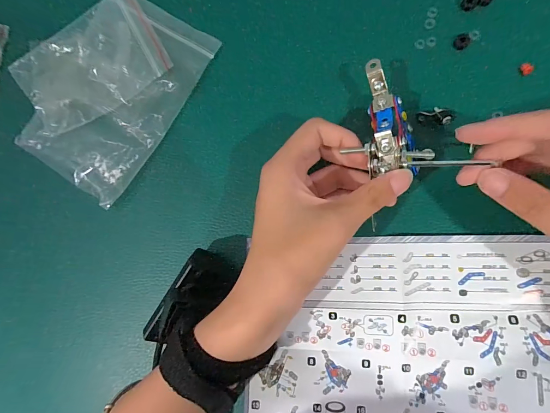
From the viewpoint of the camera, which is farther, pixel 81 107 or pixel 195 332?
pixel 81 107

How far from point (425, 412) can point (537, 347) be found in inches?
3.36

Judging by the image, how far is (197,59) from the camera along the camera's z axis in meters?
0.259

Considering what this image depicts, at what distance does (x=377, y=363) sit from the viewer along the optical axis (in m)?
0.210

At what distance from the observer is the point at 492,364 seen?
0.620ft

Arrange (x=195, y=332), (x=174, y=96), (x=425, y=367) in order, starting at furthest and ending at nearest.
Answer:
(x=174, y=96) > (x=425, y=367) > (x=195, y=332)

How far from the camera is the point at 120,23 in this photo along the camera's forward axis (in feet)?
0.885

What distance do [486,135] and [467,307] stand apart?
4.70 inches

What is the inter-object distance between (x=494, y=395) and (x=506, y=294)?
0.221 ft

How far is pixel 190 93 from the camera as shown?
26.0 cm

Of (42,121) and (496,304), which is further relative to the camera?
(42,121)

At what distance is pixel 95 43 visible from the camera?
10.83 inches

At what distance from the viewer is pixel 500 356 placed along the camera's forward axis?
0.188 meters

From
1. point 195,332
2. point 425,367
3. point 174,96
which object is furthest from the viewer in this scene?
point 174,96

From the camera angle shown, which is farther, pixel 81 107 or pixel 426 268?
pixel 81 107

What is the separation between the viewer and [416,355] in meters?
0.201

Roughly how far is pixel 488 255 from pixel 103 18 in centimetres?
35.8

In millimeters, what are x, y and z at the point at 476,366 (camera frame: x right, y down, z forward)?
(136, 108, 192)

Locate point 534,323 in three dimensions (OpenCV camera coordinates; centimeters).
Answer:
(17.4, 7.8, 18.9)

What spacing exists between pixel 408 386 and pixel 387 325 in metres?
0.045

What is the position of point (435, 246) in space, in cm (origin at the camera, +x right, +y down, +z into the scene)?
(11.4, 2.8, 20.6)

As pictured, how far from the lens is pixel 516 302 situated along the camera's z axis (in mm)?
192

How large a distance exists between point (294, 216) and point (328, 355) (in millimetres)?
119
